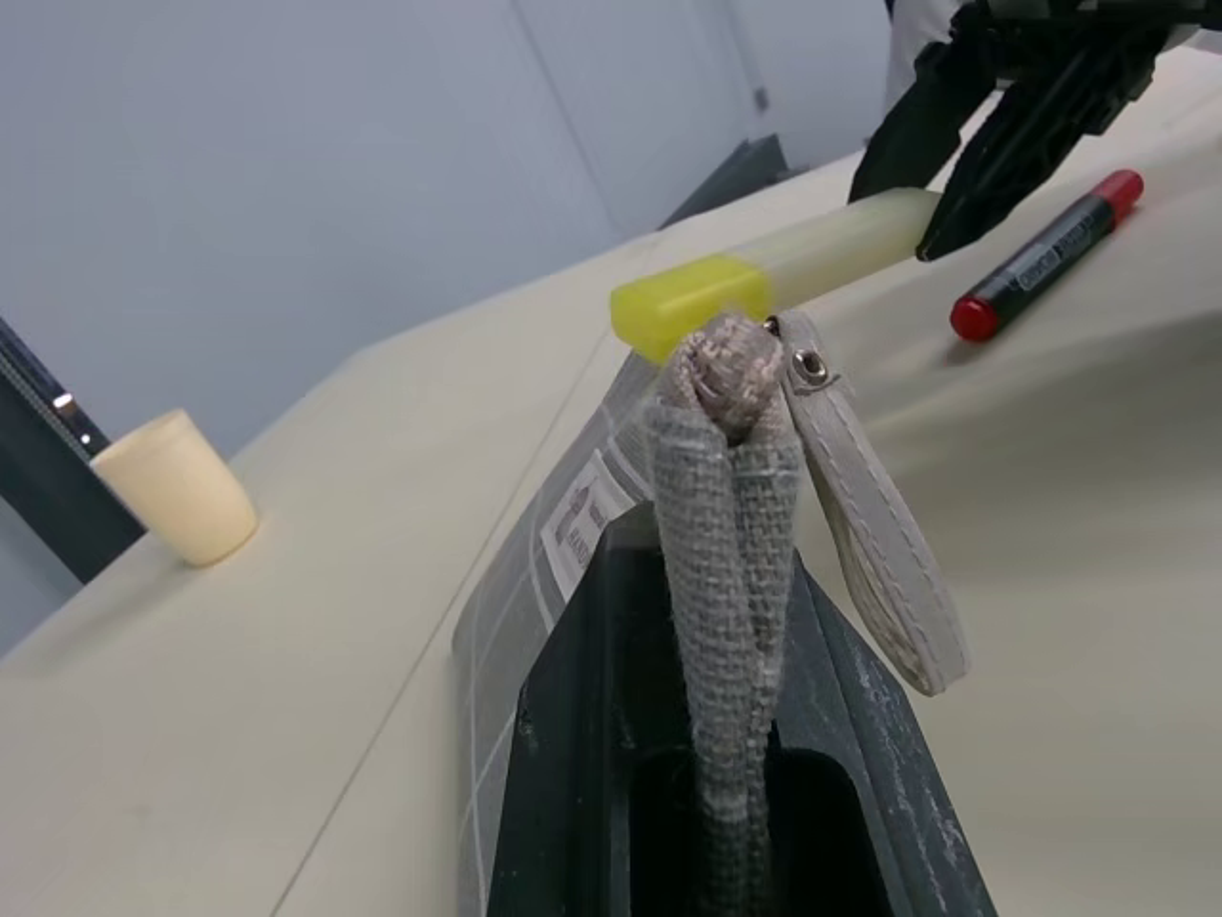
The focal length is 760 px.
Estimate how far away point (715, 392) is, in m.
0.064
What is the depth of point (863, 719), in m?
0.062
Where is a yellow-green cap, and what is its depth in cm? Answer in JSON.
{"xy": [690, 308], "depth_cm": 19.2}
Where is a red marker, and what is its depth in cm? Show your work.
Position in the image: (1045, 253)
Edge pixels: (1033, 238), (1064, 274)
Span in the image = √((1064 − 1033)² + (274 − 238)²) = 48 px
Actual span ≈ 1.9 cm
Depth = focal length × actual span / span in the image = 760 × 1.9 / 48 = 30.1 cm
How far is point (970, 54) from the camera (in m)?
0.234
